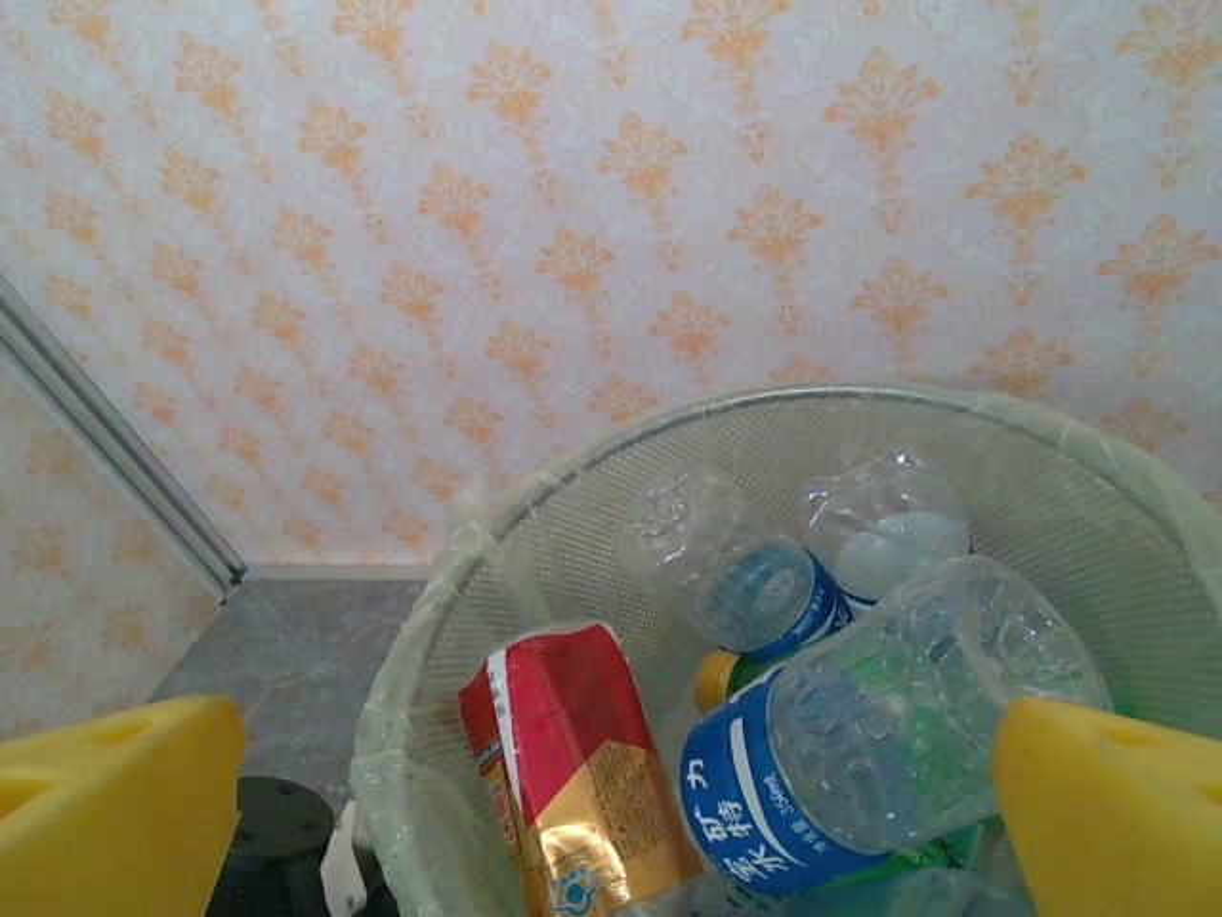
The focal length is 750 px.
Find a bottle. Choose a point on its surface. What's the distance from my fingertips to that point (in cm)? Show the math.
Where the fingertips would meet: pixel (621, 733), depth ~ 9.3 cm
Bottle: pixel (701, 553), depth ~ 31.9 cm
Forward = object depth - fingertip depth = 31.9 - 9.3 = 22.6 cm
Right of the fingertips ~ 3.5 cm
Down from the fingertips ~ 0.8 cm
Straight-line distance = sqrt(forward**2 + right**2 + down**2) = sqrt(22.6**2 + 3.5**2 + 0.8**2) = 22.9 cm
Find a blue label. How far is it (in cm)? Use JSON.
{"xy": [749, 822], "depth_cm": 22.2}
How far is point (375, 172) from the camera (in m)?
0.528
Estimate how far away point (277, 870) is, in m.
0.289
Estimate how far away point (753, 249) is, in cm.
49.1
